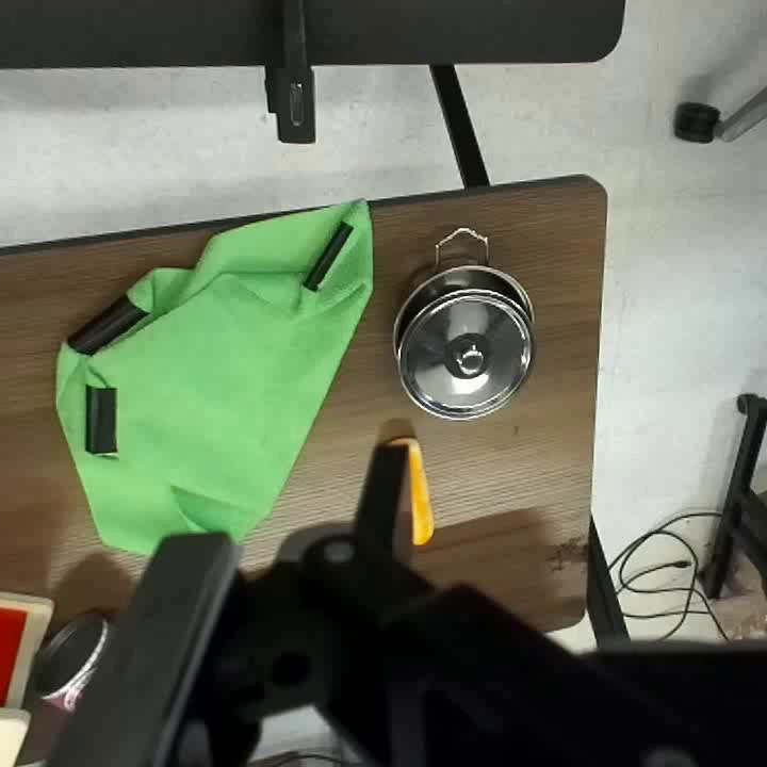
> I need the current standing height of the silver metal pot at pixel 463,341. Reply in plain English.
I'd say 5.3 centimetres.
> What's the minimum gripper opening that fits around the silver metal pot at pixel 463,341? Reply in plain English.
Something like 9.2 centimetres.
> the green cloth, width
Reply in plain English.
Something like 18.3 centimetres.
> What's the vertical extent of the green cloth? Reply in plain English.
It stands 2.2 centimetres high.
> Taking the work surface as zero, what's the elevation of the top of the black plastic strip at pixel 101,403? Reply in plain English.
Its top is 1.5 centimetres up.
